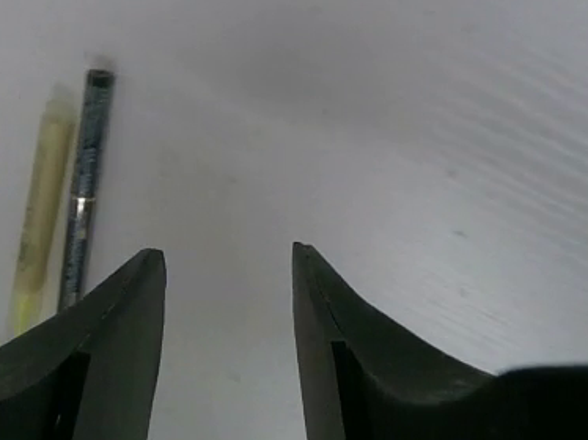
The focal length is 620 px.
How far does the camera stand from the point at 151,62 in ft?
0.700

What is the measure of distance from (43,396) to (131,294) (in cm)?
4.4

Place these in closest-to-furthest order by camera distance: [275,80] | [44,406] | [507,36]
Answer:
[44,406] < [507,36] < [275,80]

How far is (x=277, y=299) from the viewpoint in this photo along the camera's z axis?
0.233 metres

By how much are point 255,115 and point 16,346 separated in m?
0.138

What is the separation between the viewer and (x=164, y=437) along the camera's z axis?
0.270m

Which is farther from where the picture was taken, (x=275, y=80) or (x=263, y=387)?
(x=263, y=387)

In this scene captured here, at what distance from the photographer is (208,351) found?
24.8 cm

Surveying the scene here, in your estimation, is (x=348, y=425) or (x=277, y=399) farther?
(x=277, y=399)

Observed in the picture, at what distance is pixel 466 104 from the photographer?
0.193 m

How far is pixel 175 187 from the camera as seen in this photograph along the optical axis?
0.747 ft

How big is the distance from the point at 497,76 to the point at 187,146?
0.347 feet

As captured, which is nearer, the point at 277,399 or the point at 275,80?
the point at 275,80

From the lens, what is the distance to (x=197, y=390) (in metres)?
0.256

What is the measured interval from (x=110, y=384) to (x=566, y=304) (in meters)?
0.162

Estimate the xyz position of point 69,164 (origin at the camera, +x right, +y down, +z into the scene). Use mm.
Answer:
(-88, -22, 237)

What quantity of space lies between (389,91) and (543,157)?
0.165 feet

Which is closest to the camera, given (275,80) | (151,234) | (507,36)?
(507,36)

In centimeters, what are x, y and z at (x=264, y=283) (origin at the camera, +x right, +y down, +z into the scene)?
(-1.1, 2.3, 23.2)

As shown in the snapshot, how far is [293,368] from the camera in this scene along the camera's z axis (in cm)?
24.1

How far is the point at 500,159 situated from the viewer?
0.642 feet

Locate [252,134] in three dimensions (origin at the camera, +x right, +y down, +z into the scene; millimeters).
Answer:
(-15, -30, 213)

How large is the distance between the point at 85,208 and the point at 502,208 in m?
0.152
